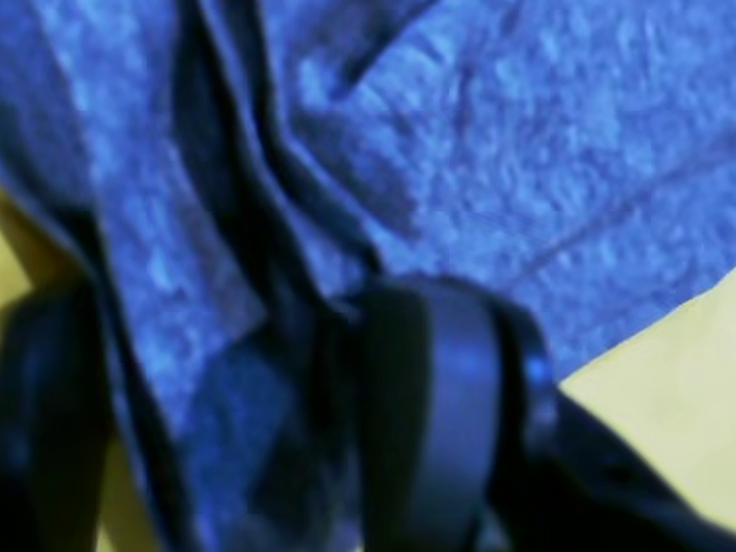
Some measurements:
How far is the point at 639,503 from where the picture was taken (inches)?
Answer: 3.0 in.
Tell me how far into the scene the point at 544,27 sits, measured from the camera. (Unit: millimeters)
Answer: 143 mm.
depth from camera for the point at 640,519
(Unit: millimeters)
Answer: 74 mm.
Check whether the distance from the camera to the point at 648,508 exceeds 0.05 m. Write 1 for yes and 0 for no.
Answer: 1
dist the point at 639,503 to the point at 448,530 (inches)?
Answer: 0.7 in.
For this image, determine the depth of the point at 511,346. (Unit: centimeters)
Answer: 8.7 cm.
